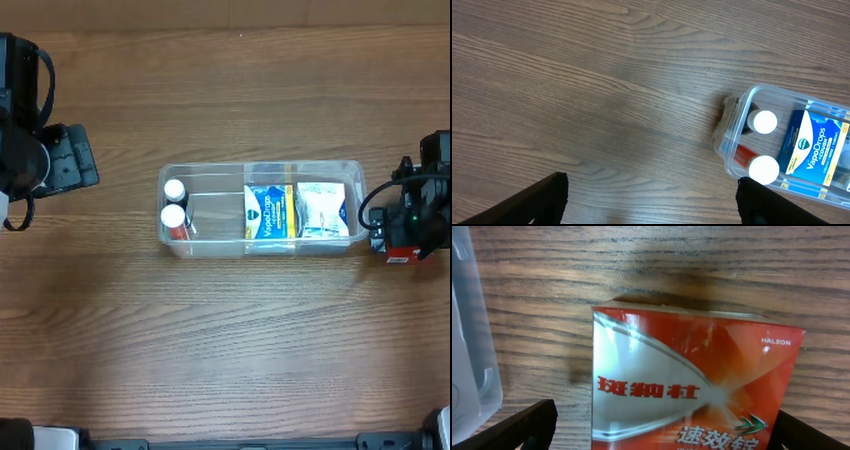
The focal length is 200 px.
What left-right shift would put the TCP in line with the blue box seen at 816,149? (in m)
0.278 meters to the right
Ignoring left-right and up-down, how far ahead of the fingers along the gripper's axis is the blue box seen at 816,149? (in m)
Around 0.205 meters
